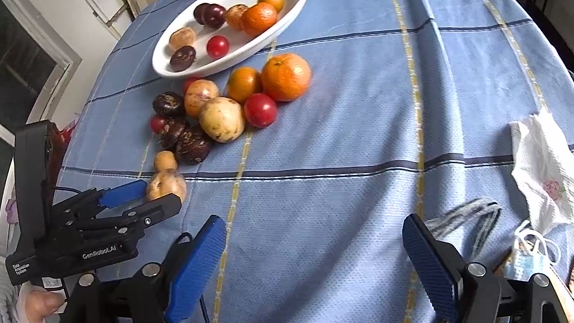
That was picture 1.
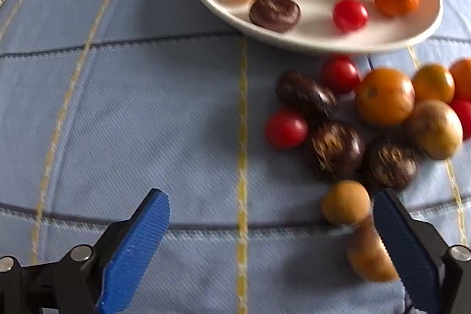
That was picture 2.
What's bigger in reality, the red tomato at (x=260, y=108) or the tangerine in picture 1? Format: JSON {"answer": "tangerine"}
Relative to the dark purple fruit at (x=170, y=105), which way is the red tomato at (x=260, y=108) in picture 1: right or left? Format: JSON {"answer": "right"}
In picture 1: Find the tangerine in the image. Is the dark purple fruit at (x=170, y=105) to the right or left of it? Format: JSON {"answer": "left"}
